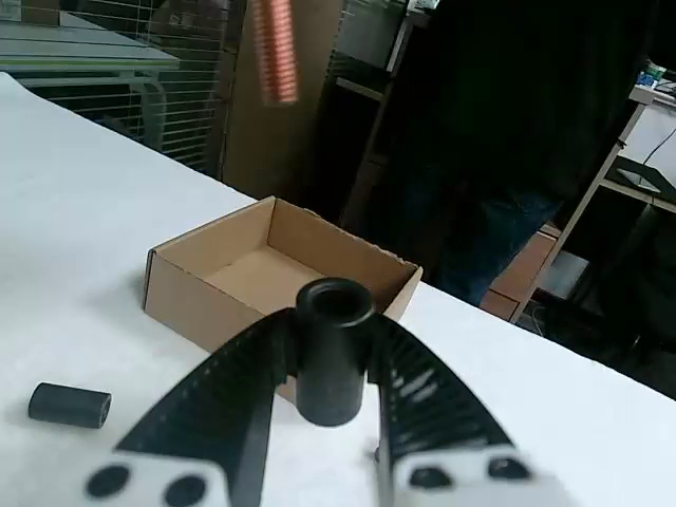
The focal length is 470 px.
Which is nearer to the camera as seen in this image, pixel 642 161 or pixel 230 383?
pixel 230 383

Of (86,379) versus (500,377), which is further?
(500,377)

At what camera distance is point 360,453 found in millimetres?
294

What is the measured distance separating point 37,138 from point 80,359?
0.319 m

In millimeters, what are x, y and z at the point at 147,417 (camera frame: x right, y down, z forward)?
(-38, 31, 91)

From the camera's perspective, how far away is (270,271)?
1.410 feet

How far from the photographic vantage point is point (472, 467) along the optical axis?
7.7 centimetres

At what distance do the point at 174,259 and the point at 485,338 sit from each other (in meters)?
0.291

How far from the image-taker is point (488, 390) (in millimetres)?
390

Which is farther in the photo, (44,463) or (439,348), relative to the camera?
(439,348)

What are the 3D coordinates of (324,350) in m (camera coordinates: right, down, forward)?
(-0.006, 0.025, 0.123)

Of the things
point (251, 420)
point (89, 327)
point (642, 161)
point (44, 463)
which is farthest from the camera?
point (642, 161)

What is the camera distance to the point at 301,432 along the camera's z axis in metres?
0.292

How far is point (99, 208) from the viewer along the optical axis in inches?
16.41

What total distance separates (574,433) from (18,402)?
0.379 metres

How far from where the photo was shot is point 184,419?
9.1 cm

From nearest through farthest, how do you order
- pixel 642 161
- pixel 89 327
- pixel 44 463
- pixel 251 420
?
pixel 251 420
pixel 44 463
pixel 89 327
pixel 642 161

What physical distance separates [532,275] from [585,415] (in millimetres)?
1011

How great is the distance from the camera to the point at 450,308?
47.8 cm

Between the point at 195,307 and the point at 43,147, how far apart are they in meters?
0.296

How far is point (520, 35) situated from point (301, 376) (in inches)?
32.28

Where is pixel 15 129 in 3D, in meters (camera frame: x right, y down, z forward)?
(-0.341, -0.128, 0.488)

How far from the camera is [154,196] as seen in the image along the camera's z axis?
0.466 m
